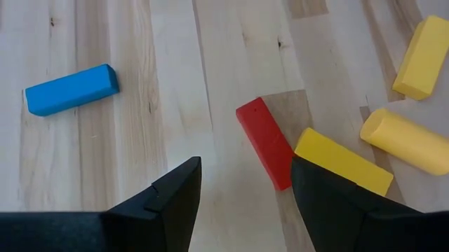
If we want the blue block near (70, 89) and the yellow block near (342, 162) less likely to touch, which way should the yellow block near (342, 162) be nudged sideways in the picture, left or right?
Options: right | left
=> right
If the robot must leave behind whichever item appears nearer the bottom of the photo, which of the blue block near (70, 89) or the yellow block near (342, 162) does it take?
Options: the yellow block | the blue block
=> the blue block
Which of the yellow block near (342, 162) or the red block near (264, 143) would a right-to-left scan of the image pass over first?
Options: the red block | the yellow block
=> the yellow block
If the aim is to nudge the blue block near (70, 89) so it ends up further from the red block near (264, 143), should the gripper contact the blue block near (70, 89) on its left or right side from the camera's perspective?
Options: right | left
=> right
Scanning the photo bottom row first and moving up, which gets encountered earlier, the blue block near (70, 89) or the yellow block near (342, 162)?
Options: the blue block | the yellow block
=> the yellow block
